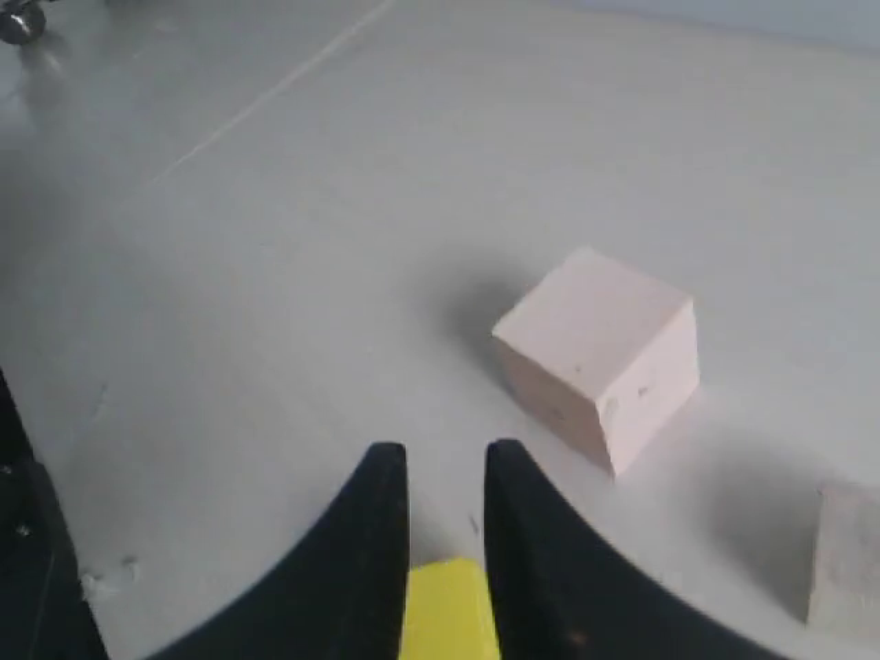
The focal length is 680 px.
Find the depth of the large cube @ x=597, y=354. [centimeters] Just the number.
36.6

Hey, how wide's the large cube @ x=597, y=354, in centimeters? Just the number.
11.4

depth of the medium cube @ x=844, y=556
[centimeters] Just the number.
29.7

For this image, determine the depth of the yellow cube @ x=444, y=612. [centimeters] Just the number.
32.5

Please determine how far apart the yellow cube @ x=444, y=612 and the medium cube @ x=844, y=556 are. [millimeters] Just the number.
180

